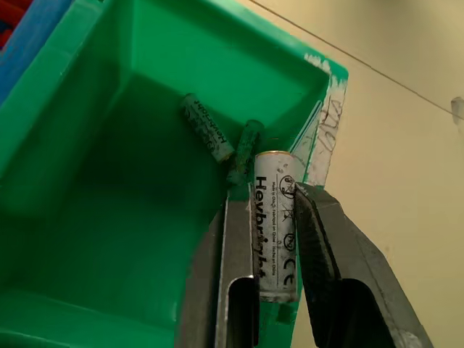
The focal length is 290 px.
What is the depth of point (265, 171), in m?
0.10
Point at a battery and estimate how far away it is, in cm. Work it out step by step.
Location: (274, 225)
Edges: (273, 151), (276, 301)
Apparent size = sqrt((276 - 273)^2 + (301 - 151)^2) = 150 px
Real size: about 4.9 cm
Depth = focal length * real size / apparent size = 290 * 4.9 / 150 = 9.5 cm
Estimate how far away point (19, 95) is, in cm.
9.1
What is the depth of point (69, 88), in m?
0.11
